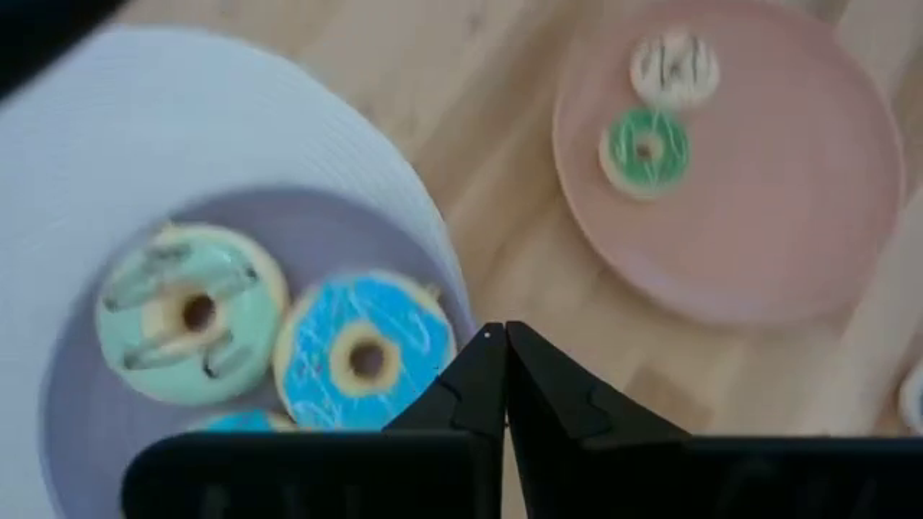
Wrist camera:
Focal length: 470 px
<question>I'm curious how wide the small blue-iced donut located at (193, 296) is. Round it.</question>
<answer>8 centimeters.</answer>
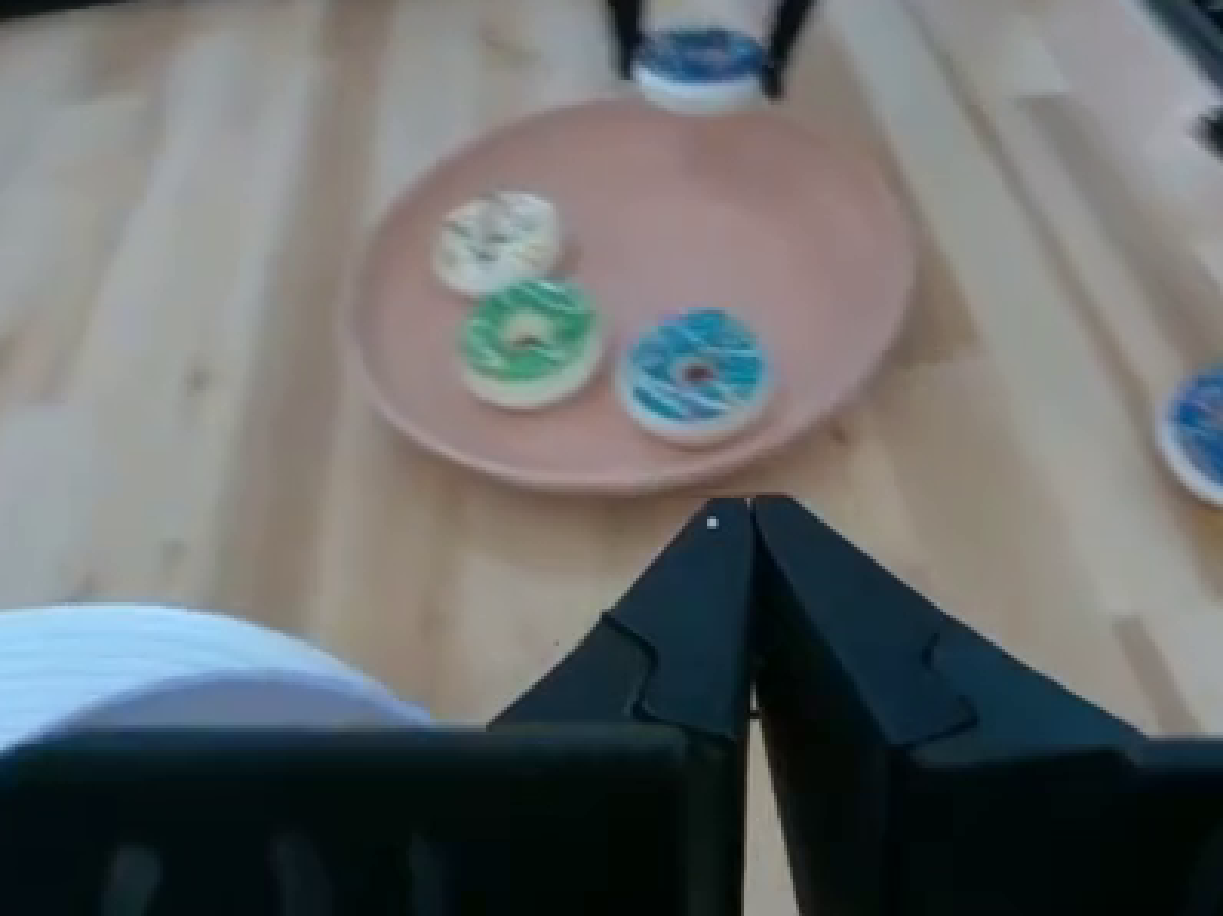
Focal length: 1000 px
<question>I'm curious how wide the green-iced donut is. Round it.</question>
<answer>5 centimeters.</answer>
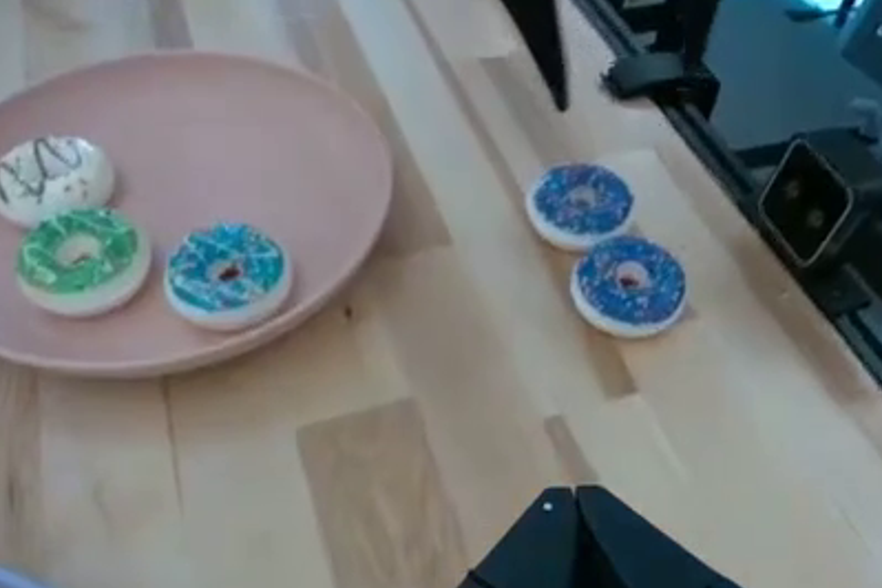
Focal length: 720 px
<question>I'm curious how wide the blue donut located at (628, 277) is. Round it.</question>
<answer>5 centimeters.</answer>
